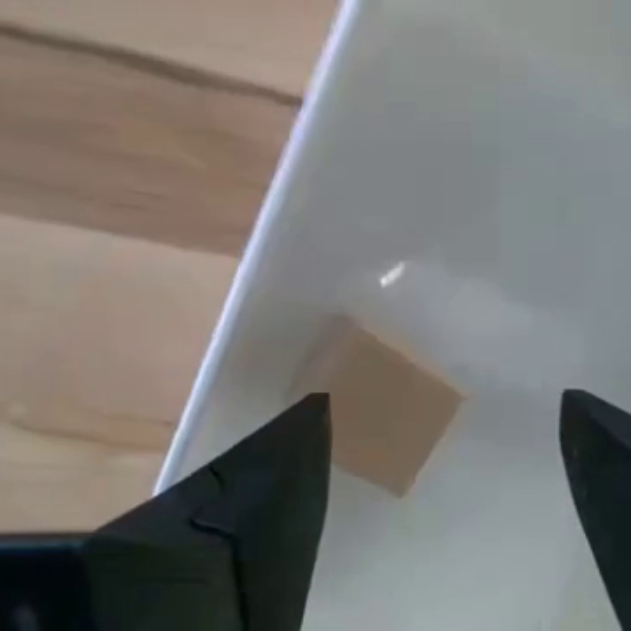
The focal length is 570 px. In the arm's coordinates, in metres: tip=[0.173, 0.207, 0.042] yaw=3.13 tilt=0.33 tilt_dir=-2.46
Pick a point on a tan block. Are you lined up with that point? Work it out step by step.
Tan block: pixel (393, 402)
Where the gripper would land: (388, 355)
Offset right in the picture ~ 0.001 m
Offset up in the picture ~ -0.013 m
Picture right, in the arm's axes = (cos(yaw), sin(yaw)) = (cos(3.13), sin(3.13)) = (-1.000, 0.012)
Picture up, in the arm's axes = (-sin(yaw), cos(yaw)) = (-0.012, -1.000)
Move = offset right * picture right + offset up * picture up = 0.001 * (-1.000, 0.012) + (-0.013) * (-0.012, -1.000) = (-0.001, 0.013) m
Target = tip + move = (0.173, 0.207) + (-0.001, 0.013) = (0.172, 0.220) m
Distance to move = sqrt((-0.001)**2 + 0.013**2) = 0.013 m
Lined up (within 0.02 m)? 0.013 < 0.02, so yes
